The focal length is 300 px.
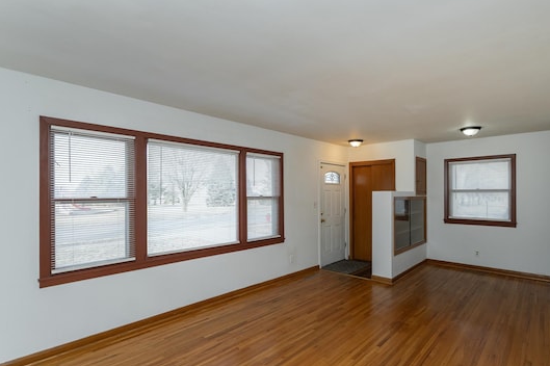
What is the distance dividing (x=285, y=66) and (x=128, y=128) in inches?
78.5

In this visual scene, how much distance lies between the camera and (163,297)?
12.1 feet

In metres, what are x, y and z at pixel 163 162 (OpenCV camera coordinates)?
(-1.35, -0.24, 3.83)

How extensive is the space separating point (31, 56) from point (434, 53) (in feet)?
10.4

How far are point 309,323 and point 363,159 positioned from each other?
13.1 feet

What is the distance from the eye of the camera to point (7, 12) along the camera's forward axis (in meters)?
1.98

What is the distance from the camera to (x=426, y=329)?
3205 millimetres

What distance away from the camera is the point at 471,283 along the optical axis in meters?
4.77

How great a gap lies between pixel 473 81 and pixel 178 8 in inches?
105

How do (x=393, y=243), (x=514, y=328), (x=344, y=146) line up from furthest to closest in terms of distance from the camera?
1. (x=344, y=146)
2. (x=393, y=243)
3. (x=514, y=328)

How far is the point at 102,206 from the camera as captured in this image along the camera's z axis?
10.9ft

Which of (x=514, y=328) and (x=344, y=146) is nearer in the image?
(x=514, y=328)

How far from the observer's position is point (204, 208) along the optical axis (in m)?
4.21

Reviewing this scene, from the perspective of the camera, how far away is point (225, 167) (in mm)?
4457

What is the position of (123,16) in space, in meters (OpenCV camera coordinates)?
(-0.91, -1.01, 1.95)

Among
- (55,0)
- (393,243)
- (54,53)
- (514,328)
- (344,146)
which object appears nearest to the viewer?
(55,0)

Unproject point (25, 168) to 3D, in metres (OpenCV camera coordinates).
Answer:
(-2.23, -0.12, 2.90)

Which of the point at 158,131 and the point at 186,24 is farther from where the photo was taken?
the point at 158,131

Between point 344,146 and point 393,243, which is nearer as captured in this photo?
point 393,243

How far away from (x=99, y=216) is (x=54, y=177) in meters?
0.55

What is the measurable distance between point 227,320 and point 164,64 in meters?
2.81

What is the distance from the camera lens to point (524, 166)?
16.5 ft

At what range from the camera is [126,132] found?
137 inches
